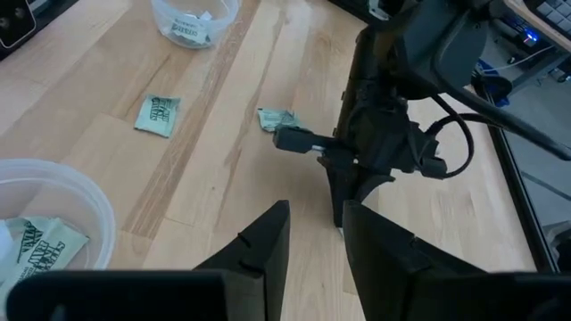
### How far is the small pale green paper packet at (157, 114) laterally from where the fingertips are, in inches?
Maybe 5.7 in left.

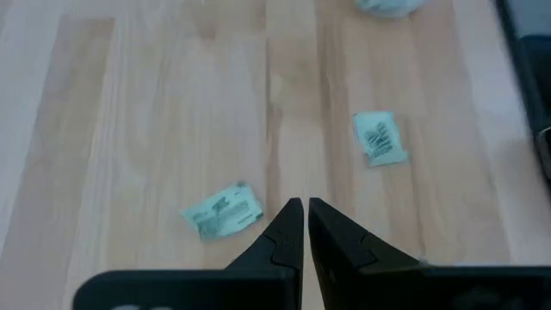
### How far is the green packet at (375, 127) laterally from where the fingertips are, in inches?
Maybe 2.8 in right.

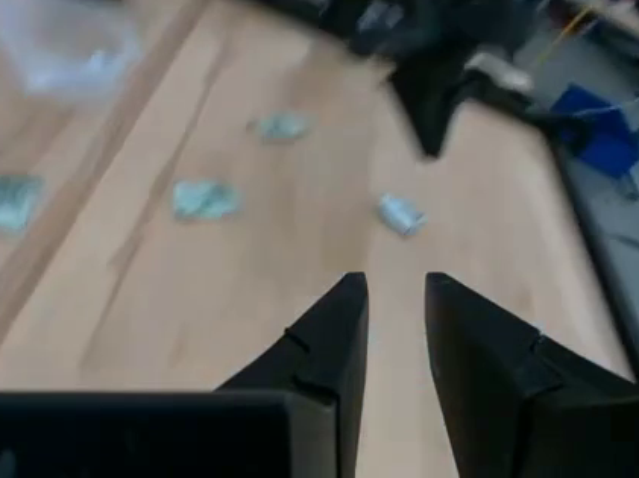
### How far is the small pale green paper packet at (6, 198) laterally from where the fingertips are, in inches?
Maybe 9.8 in left.

